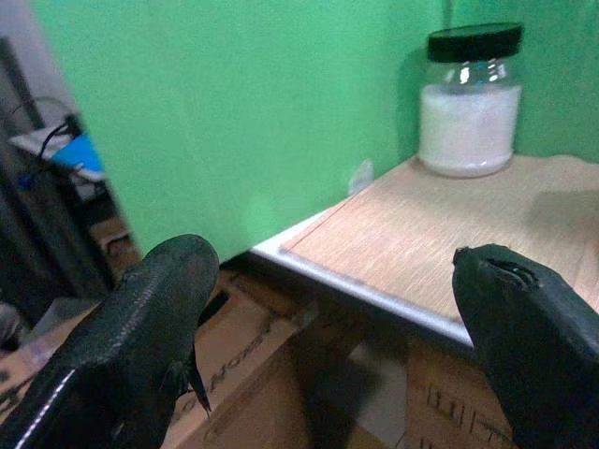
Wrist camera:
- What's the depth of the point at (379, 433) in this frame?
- 843 mm
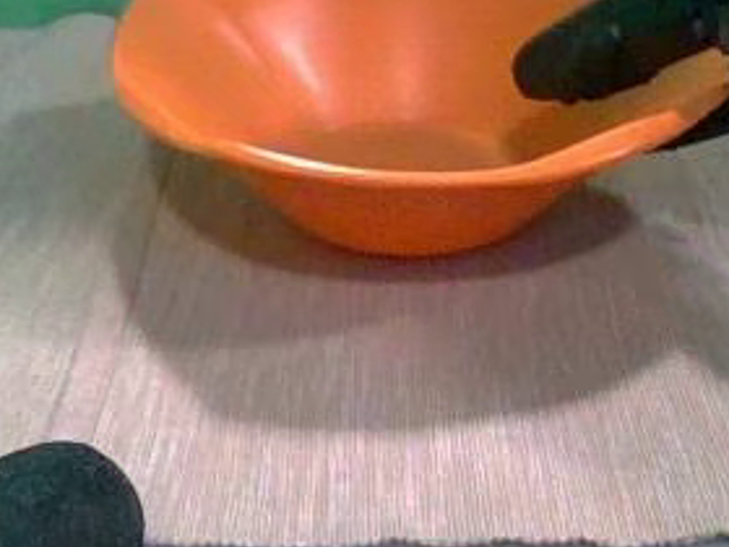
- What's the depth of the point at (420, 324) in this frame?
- 315 mm
